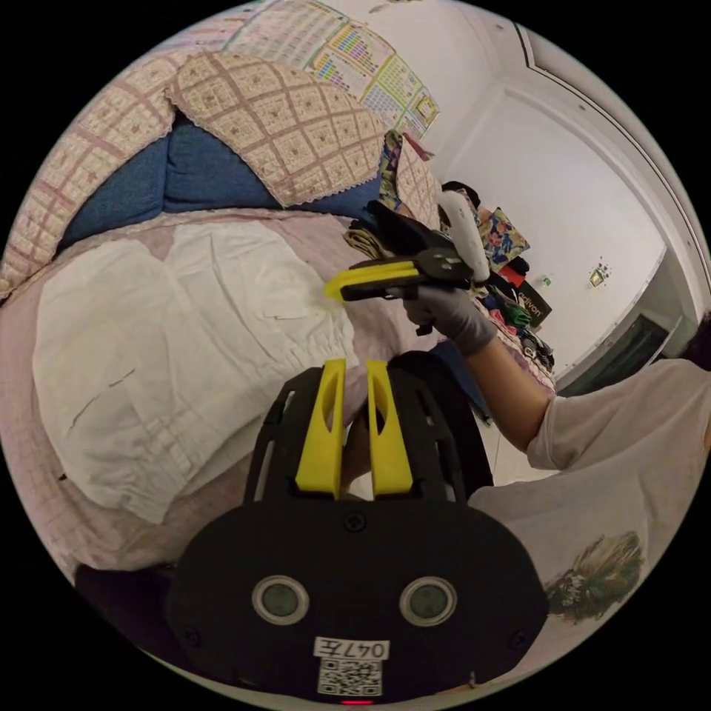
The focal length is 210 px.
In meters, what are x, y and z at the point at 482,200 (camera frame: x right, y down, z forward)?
(1.420, -1.812, 1.679)

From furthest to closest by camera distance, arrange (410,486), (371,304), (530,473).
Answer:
(530,473) → (371,304) → (410,486)

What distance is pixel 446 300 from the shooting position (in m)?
0.226

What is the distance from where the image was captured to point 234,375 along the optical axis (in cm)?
22.3

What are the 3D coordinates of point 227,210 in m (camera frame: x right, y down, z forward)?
(-0.425, -0.491, 0.495)

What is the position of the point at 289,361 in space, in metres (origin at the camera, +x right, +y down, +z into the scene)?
(-0.092, 0.001, 0.280)

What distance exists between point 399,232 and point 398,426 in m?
0.762

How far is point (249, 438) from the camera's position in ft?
0.639

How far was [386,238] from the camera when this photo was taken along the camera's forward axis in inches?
27.47

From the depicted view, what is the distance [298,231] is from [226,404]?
22.86 inches

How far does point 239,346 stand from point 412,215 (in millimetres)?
1488

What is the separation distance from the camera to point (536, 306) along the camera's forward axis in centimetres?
177.9

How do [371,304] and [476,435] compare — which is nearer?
[476,435]

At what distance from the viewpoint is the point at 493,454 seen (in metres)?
1.259

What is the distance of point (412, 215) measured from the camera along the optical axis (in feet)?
3.997

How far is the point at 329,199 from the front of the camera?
724mm

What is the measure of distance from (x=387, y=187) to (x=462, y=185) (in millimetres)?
1478

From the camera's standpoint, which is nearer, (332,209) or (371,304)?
(371,304)

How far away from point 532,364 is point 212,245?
1.517 meters

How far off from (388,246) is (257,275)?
52.3 centimetres

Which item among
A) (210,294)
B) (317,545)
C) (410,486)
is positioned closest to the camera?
(317,545)

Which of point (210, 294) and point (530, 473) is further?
point (530, 473)

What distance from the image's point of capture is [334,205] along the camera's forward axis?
770mm
